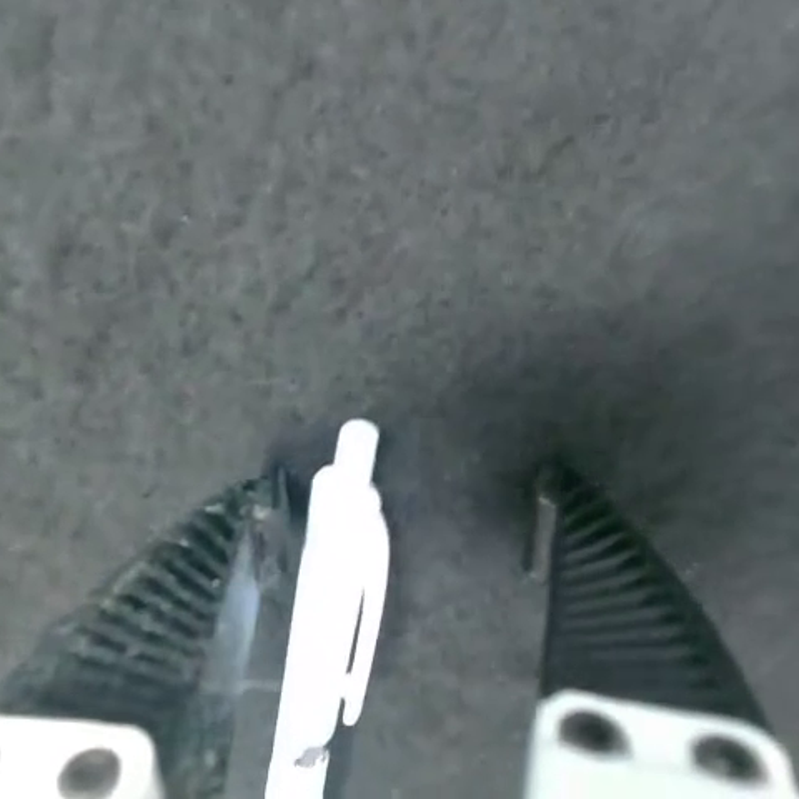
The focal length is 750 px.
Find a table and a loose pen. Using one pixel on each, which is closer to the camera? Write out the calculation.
Table: pixel (67, 200), depth ~ 10.1 cm
Loose pen: pixel (343, 583), depth ~ 12.2 cm
Comparison: 10.1 < 12.2
Answer: table
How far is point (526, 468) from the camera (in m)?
0.114
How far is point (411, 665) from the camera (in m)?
0.134
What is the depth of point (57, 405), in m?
0.115
